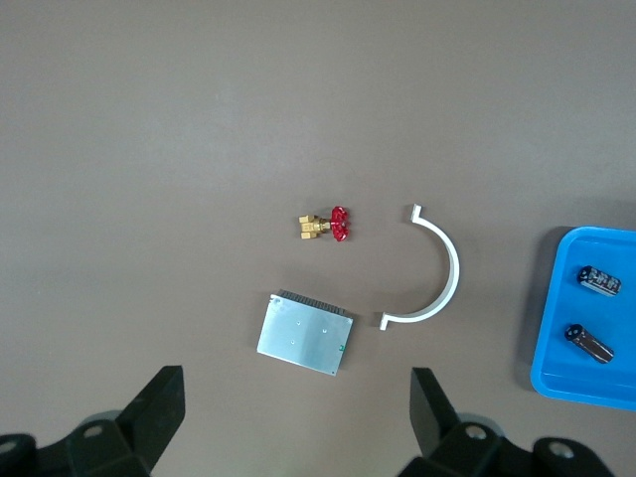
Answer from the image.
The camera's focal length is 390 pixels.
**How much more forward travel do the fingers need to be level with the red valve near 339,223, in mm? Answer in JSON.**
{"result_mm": 395}

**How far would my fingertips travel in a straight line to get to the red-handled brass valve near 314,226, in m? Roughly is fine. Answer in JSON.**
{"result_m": 0.42}

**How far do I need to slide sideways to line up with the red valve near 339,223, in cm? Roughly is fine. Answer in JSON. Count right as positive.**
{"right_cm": 4}

